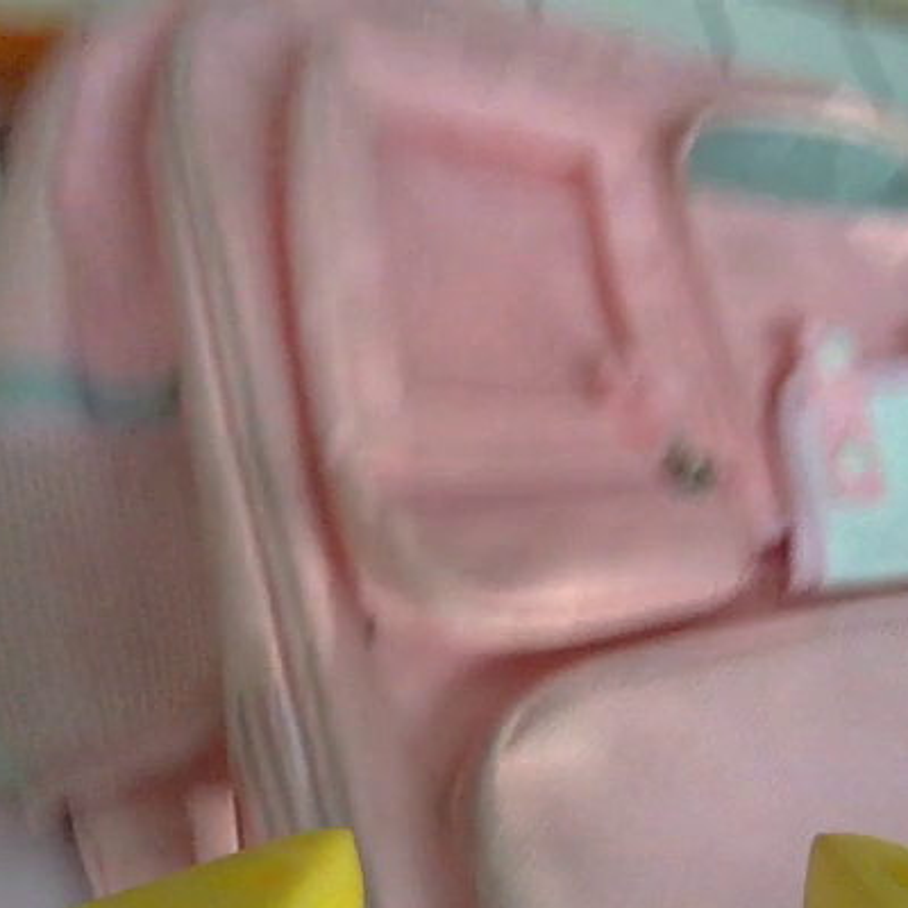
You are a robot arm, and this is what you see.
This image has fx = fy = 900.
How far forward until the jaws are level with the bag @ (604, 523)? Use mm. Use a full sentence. The axial distance from the jaws to the bag @ (604, 523) is 128 mm.
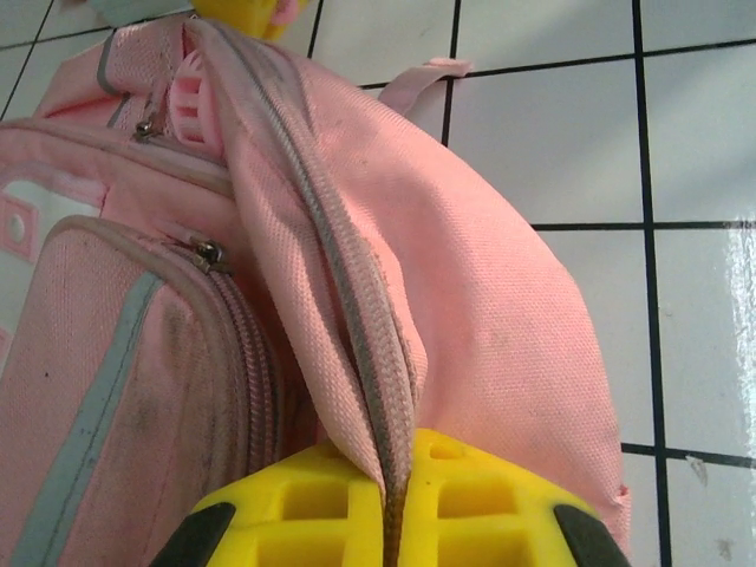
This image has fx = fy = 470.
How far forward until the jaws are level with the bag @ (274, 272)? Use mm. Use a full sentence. The axial distance from the jaws to the bag @ (274, 272) is 9 mm.
